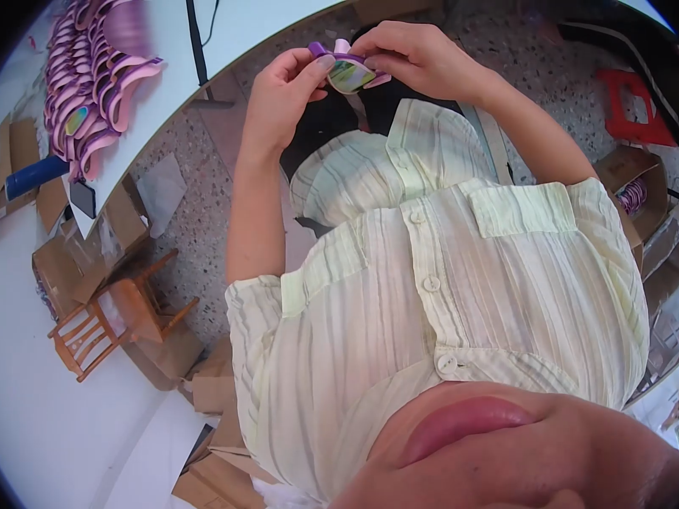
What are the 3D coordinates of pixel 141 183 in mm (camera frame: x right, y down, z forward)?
(-1089, -409, 1097)

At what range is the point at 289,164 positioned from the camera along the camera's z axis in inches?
18.11

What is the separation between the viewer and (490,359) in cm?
13.8

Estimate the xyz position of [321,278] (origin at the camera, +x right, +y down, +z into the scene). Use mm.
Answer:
(-15, 20, 219)

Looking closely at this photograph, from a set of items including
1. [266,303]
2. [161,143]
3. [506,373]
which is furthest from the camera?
[161,143]

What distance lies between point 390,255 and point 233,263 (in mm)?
211

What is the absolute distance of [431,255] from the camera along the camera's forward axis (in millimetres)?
202

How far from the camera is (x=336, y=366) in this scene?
6.90 inches

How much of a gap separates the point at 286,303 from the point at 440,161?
233 mm

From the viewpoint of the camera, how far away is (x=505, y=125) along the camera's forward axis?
0.218 metres

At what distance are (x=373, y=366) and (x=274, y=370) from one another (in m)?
0.084

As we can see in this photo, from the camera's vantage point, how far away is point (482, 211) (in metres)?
0.191

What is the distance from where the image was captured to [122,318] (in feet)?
3.627

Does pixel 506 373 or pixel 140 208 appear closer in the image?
pixel 506 373

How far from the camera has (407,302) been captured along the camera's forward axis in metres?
0.193

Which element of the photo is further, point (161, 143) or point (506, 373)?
point (161, 143)

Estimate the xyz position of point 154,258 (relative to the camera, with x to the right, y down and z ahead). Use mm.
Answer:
(-1194, 3, 1377)

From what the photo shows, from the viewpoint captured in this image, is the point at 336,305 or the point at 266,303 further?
the point at 266,303

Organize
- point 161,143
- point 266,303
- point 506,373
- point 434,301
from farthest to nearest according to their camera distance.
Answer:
point 161,143
point 266,303
point 434,301
point 506,373

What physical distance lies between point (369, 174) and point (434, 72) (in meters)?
0.145

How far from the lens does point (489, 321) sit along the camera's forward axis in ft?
0.517

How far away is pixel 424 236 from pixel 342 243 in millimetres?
69

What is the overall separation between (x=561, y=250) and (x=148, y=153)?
60.46 inches
